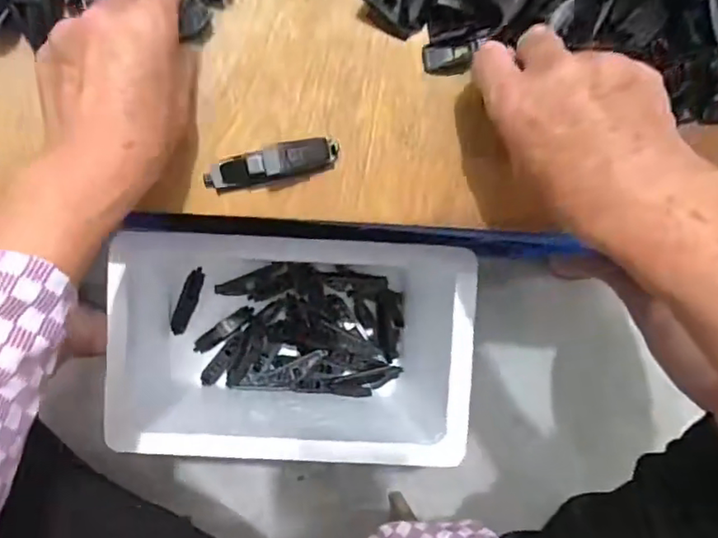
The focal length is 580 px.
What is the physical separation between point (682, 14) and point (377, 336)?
398mm

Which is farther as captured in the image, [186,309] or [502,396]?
[502,396]

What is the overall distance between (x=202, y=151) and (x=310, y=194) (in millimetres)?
73

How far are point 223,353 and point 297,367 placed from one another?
8.6 centimetres

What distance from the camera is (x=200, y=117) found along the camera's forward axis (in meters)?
0.355

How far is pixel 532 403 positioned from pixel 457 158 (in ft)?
1.464

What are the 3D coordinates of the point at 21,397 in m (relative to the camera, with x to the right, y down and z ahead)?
(-0.150, 0.057, 0.236)

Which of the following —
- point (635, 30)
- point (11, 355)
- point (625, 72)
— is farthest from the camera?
point (635, 30)

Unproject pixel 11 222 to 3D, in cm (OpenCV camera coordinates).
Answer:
(-16.5, -2.2, 25.4)

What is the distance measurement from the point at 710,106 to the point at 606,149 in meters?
0.158

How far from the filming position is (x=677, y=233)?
0.271 meters

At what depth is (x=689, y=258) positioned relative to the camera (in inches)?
10.65

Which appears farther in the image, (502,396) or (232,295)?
(502,396)

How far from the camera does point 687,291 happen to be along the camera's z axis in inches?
10.84

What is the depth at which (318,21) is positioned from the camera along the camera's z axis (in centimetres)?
37.1

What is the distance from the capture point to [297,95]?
0.368 metres

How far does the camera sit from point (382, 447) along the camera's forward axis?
1.599 ft

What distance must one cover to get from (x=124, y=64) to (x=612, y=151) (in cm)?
23.1

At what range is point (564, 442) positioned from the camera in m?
0.706

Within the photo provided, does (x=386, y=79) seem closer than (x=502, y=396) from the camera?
Yes

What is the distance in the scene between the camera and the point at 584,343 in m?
0.706

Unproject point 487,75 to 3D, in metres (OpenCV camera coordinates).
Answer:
(0.065, -0.102, 0.328)

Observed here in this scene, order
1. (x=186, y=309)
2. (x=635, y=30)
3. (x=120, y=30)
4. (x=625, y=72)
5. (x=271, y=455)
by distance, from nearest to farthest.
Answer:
(x=120, y=30), (x=625, y=72), (x=635, y=30), (x=271, y=455), (x=186, y=309)
